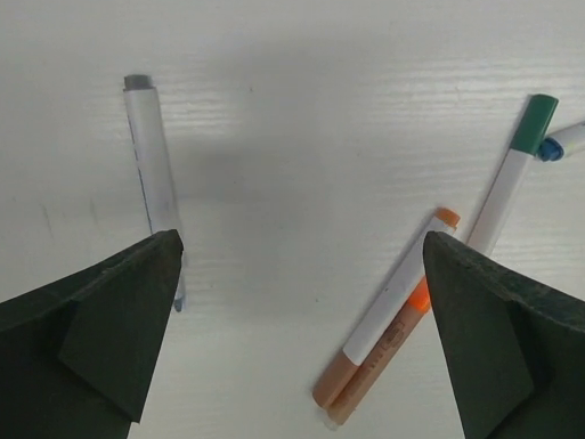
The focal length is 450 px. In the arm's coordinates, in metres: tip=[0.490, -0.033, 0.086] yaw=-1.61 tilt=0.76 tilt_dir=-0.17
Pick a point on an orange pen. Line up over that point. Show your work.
Orange pen: at (415, 308)
Where the gripper would land: (289, 203)
Gap right in the image ≈ 0.064 m
Gap up in the image ≈ -0.057 m
Image right, in the arm's axes = (cos(yaw), sin(yaw)) = (cos(-1.61), sin(-1.61)) = (-0.039, -0.999)
Image up, in the arm's axes = (-sin(yaw), cos(yaw)) = (0.999, -0.039)
Move = gap right × image right + gap up × image up = 0.064 × (-0.039, -0.999) + (-0.057) × (0.999, -0.039) = (-0.059, -0.062) m
Goal = tip + move = (0.490, -0.033) + (-0.059, -0.062) = (0.431, -0.095) m
Distance to move = √((-0.059)² + (-0.062)²) = 0.086 m
Lined up before the move (within 0.02 m)? 0.086 ≥ 0.02, so no
